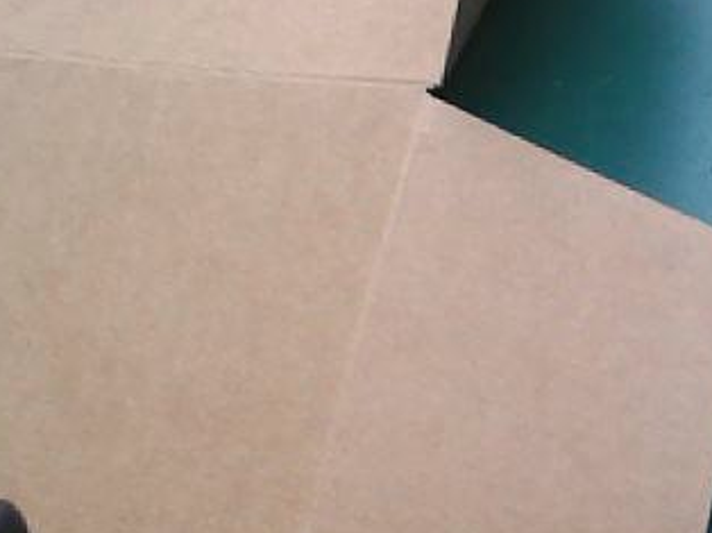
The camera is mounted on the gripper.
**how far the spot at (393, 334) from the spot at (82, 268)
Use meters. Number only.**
0.117

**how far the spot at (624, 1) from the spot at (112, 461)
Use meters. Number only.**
0.204

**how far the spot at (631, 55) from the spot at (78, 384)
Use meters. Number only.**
0.194

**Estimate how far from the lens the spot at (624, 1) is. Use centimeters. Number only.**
33.3

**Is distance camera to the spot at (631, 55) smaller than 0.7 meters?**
yes

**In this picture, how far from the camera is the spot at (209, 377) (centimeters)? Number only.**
33.2

